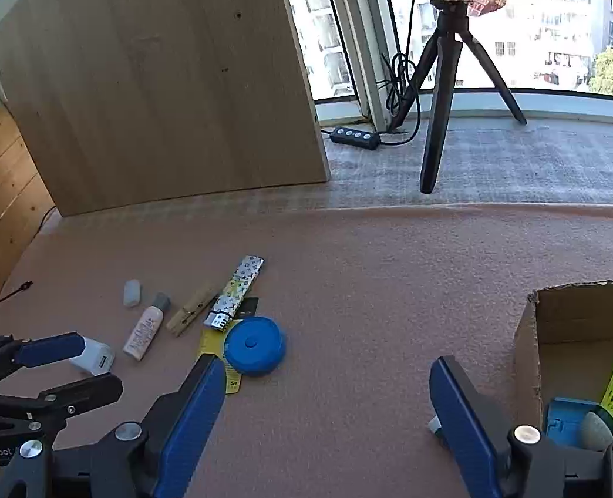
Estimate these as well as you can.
Operator: Identify the one closer to the camera: the point at (201, 247) or the point at (473, 45).
Robot: point at (473, 45)
Operator: between the point at (482, 375) and the point at (53, 268) which is further from camera
Robot: point at (53, 268)
Operator: Would the point at (231, 303) be more than 6 inches from the camera in this shot?
Robot: yep
Operator: What's the distance to the point at (262, 478) from the camera position? Use inches. No need to be exact. Just the number.
Robot: 8
Operator: Please tell me the depth of the point at (271, 407) as seen from the camera. Use inches. No need to be exact. Just the number.
Robot: 10
